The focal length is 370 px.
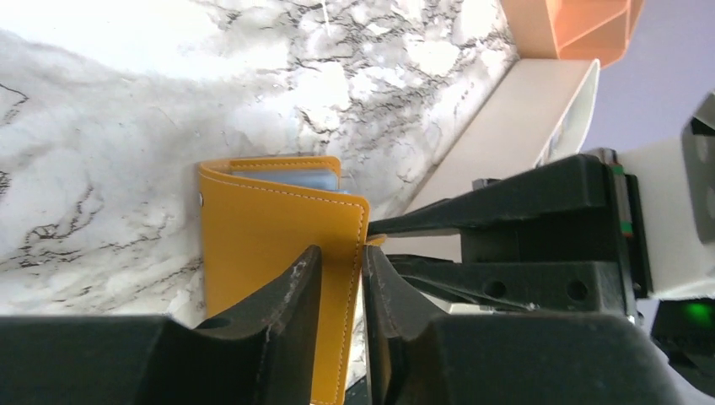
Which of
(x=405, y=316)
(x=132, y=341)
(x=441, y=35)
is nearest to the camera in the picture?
(x=132, y=341)

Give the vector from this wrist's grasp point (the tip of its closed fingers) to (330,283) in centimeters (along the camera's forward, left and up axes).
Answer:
(0.7, 0.6, -1.4)

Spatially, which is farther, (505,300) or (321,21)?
(321,21)

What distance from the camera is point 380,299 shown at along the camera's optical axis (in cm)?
8.8

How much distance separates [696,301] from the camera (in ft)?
0.696

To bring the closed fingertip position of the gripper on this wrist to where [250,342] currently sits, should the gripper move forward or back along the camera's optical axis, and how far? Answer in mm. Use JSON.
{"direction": "back", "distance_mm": 98}

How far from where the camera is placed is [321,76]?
20.7 cm

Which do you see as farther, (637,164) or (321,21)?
(321,21)

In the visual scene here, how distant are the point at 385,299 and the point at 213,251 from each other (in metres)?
0.112

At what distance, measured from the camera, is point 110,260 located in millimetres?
150

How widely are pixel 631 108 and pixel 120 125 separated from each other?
2.346 ft

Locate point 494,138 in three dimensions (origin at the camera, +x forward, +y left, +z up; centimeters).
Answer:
(34.2, -12.5, 6.4)

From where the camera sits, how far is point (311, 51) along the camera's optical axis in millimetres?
197

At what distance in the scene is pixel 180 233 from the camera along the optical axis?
17.1cm

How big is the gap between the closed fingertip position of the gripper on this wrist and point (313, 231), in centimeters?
1.5

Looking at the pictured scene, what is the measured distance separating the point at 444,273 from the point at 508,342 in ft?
0.465

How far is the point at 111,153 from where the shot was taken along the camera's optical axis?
0.140 meters

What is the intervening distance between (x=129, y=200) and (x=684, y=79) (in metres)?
0.729

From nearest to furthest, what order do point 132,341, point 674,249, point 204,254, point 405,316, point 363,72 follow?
point 132,341 < point 405,316 < point 674,249 < point 204,254 < point 363,72

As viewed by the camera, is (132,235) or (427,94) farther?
(427,94)

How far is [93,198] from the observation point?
5.50 inches

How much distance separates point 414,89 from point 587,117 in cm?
25.4

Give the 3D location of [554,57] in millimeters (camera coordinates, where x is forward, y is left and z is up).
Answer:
(383, -205, 158)

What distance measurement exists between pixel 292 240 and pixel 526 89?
32.0 cm

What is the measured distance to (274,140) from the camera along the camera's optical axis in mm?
196

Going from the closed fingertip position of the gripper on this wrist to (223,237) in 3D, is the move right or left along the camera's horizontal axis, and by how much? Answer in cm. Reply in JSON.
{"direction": "left", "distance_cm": 5.6}

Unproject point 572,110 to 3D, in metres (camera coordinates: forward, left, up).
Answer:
(0.402, -0.234, 0.106)
